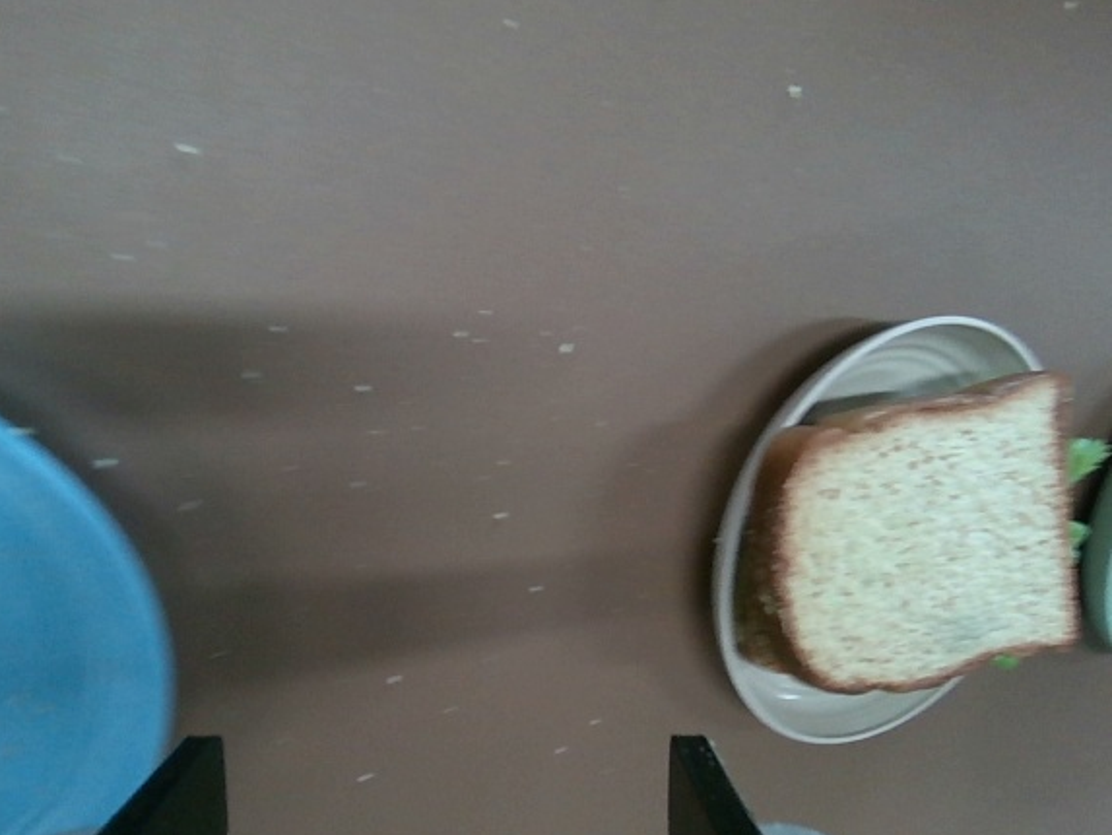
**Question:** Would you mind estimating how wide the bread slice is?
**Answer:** around 12.7 centimeters

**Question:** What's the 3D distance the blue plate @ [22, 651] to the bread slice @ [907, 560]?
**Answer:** around 29.5 centimeters

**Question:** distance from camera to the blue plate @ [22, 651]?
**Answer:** around 21.3 centimeters

